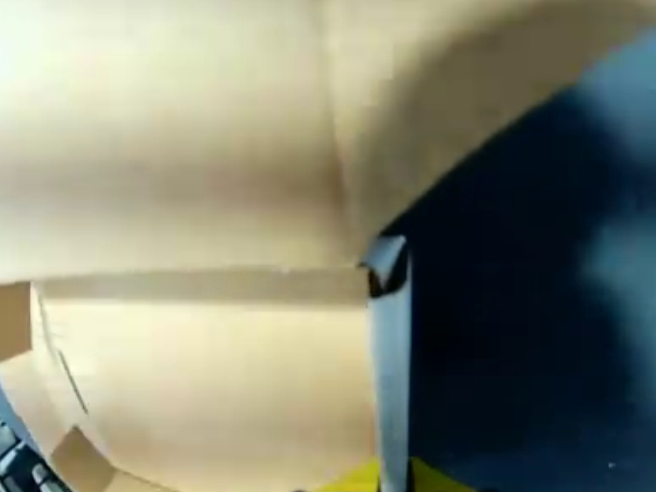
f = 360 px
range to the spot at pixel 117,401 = 14.1 cm
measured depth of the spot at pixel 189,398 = 12.3 cm
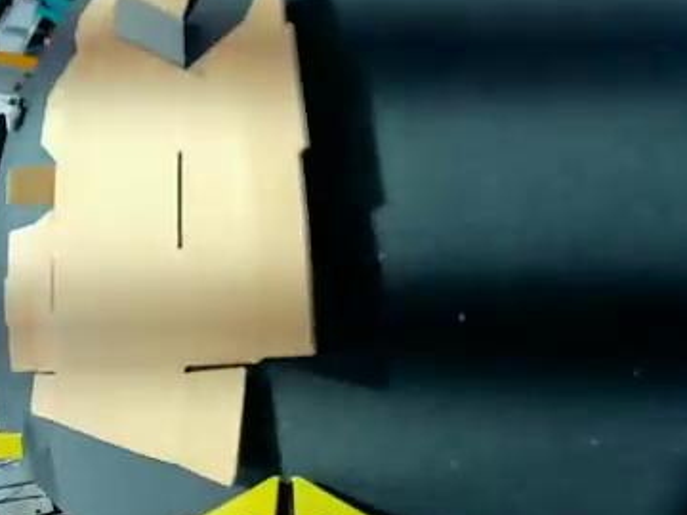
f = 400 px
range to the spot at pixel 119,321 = 17.6 cm
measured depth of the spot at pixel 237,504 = 7.8 cm
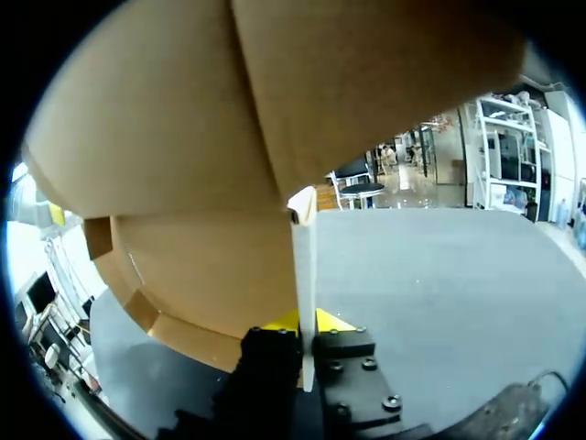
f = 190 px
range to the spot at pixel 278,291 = 11.2 cm
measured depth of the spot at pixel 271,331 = 7.7 cm
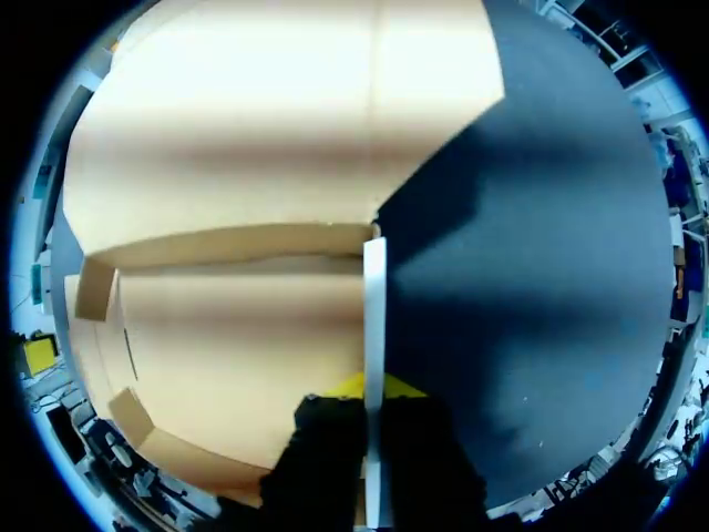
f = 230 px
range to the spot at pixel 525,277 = 10.3 cm
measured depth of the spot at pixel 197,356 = 10.1 cm
